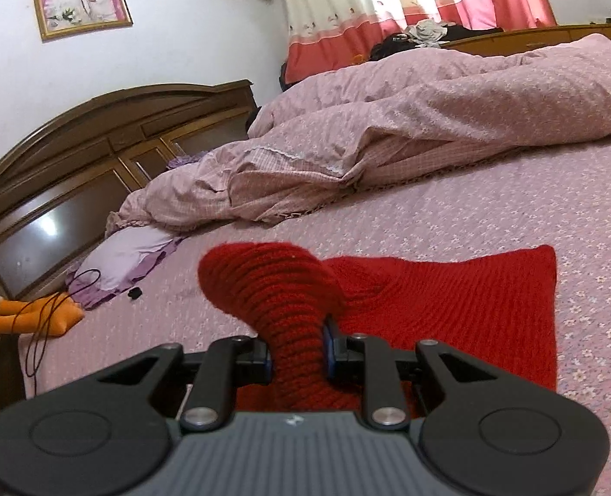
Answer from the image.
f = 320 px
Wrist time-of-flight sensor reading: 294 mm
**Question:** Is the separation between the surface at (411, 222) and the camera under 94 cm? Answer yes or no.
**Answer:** yes

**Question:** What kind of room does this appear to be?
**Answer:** A bedroom

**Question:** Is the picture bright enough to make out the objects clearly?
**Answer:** Yes, the picture is bright enough to make out the objects clearly.

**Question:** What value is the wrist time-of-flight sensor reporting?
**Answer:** The wrist time-of-flight sensor is reporting 294 mm.

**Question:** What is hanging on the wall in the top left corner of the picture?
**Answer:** It is a framed picture with a gold-coloured frame.

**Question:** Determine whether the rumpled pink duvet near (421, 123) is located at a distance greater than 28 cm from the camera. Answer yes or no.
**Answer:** yes

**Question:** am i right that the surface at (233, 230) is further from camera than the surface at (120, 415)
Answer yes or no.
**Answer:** yes

